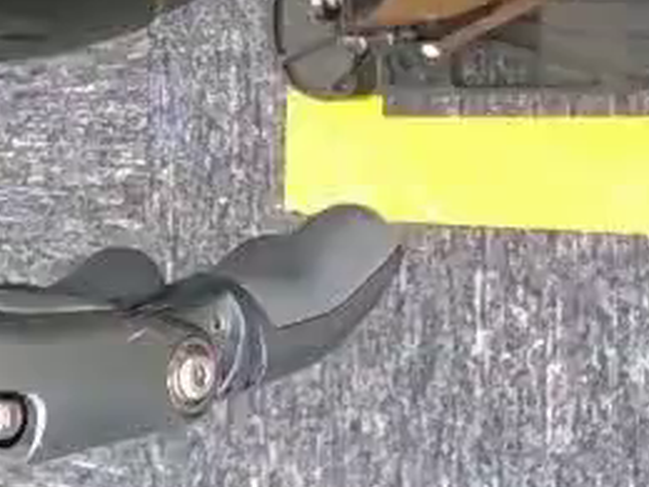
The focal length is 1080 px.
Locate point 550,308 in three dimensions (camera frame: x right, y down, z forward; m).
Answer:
(0.091, 0.026, 0.487)

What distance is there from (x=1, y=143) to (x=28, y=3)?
0.50 meters

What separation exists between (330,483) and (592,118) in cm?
20.0

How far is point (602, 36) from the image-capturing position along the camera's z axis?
0.47 m

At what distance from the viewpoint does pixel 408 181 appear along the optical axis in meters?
0.51

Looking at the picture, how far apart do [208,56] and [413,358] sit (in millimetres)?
175

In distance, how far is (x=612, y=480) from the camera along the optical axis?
0.48m

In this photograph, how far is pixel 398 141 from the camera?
0.51m

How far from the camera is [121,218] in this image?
57.0 cm

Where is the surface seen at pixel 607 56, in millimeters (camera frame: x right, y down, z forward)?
(113, -77, 468)

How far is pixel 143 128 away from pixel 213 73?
50 millimetres

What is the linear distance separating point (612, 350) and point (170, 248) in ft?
0.69

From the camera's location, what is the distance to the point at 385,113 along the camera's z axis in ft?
1.68

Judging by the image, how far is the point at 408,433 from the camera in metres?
0.51

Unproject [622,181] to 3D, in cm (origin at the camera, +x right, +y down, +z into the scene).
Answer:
(11.8, -2.7, 47.5)

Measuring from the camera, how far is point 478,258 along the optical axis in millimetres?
497

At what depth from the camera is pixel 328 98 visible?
1.694ft
